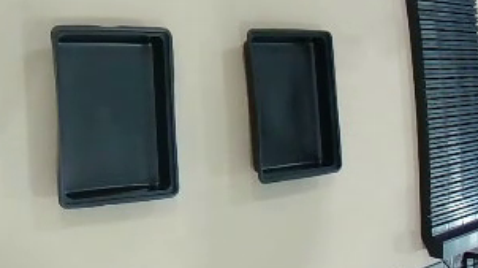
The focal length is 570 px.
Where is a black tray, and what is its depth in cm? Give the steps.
Position in the image: (113, 72)
Edge pixels: (111, 27), (119, 201)
Apparent size = √((119 - 111)² + (201 - 27)²) = 174 px
Physical size ≈ 18.9 cm
Distance from the camera = focal length · physical size / apparent size = 570 · 18.9 / 174 = 61.9 cm
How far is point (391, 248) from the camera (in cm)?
84.1
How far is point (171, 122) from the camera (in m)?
0.638
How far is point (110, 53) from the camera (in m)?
0.627
